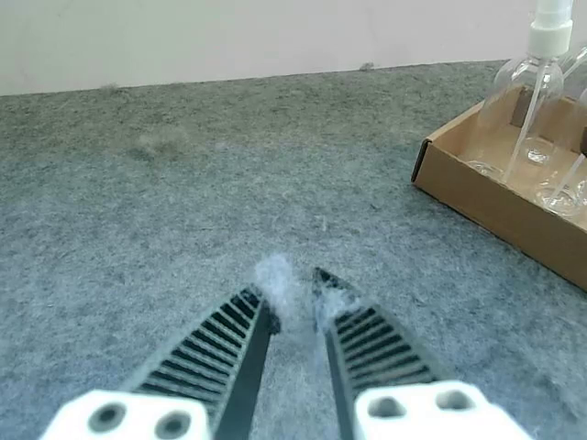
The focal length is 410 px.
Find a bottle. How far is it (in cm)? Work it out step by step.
Location: (525, 95)
Opposite edges: (497, 74), (558, 99)
Size in pixels = sqrt((558 - 497)^2 + (99 - 74)^2) = 66 px
Actual size: about 4.3 cm
Depth = focal length * actual size / size in pixels = 410 * 4.3 / 66 = 26.7 cm
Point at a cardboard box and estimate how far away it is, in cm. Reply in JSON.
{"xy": [506, 210], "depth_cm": 27.1}
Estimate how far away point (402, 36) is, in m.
0.443
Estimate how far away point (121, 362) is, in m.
0.210
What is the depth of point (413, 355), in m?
0.091
